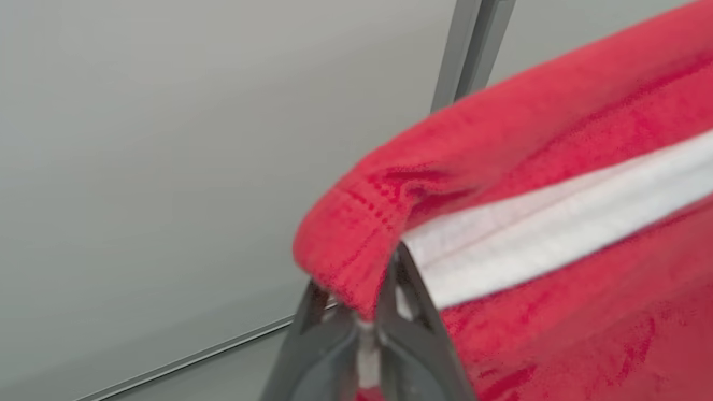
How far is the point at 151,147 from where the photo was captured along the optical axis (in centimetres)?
36.9

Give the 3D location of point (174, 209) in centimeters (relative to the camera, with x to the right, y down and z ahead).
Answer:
(-14.3, 0.7, 42.8)

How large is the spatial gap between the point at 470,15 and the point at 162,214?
290 mm

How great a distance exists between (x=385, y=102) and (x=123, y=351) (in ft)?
1.209

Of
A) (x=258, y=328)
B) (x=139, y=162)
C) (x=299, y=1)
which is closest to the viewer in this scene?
(x=299, y=1)

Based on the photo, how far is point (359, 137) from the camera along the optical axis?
1.508 ft

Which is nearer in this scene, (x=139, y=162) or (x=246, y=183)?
(x=139, y=162)

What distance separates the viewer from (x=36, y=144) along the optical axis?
32.8 cm

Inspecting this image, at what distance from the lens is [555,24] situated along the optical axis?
18.22 inches

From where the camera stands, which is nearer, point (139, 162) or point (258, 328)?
point (139, 162)

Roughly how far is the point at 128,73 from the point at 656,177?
0.964 ft

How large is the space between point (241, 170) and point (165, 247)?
10.1 centimetres

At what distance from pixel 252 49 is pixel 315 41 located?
0.044 meters

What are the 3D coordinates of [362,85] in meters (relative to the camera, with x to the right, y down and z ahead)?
(0.006, -0.090, 0.414)

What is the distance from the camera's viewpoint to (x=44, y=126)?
1.054 feet

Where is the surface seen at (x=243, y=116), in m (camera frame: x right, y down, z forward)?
(-0.081, -0.061, 0.385)

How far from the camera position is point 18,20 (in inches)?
10.57

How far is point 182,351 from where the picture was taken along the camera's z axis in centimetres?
61.0

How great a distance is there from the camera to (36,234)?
0.384 m

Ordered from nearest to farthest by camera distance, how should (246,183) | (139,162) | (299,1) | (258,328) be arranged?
(299,1) < (139,162) < (246,183) < (258,328)

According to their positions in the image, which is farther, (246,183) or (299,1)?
(246,183)

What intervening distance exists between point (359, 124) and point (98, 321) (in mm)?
300

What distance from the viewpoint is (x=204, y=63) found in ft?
1.104
